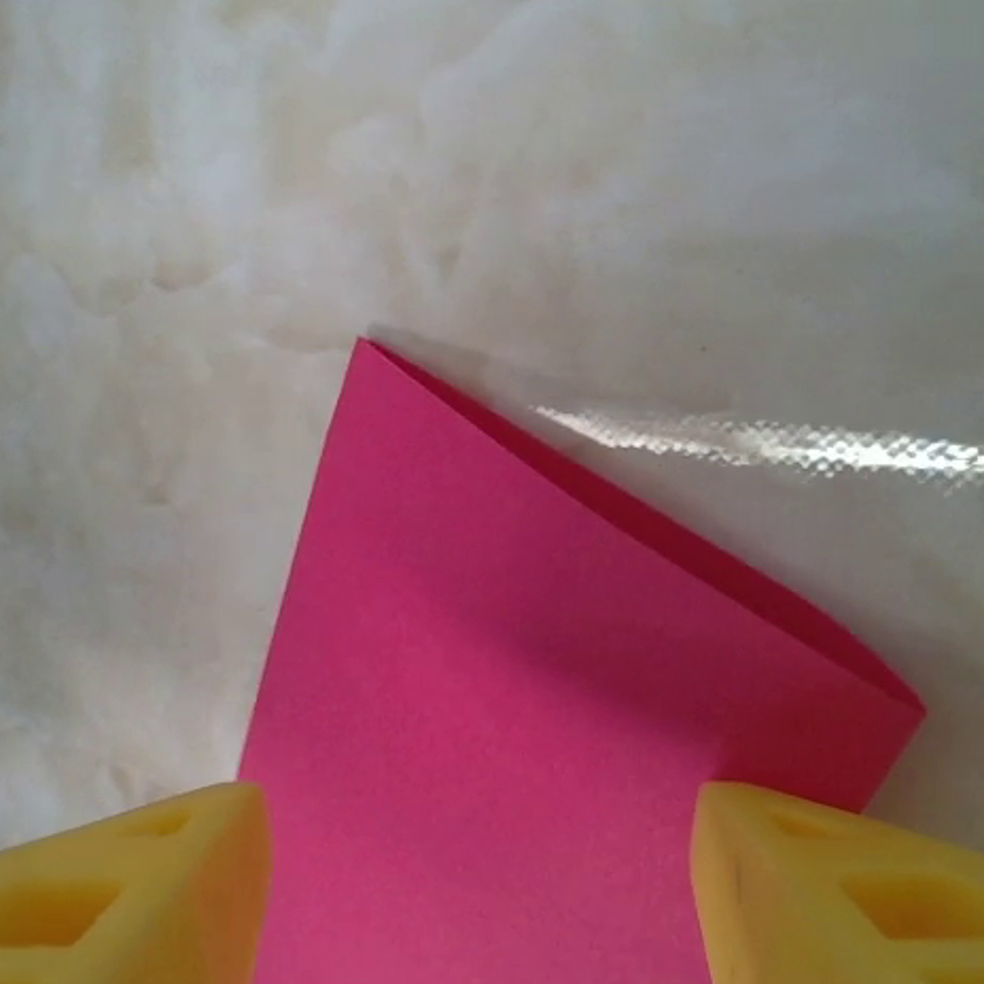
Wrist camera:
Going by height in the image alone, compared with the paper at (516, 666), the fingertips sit lower.
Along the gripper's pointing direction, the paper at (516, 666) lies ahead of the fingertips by 1.2 in.
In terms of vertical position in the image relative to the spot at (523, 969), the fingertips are further up.
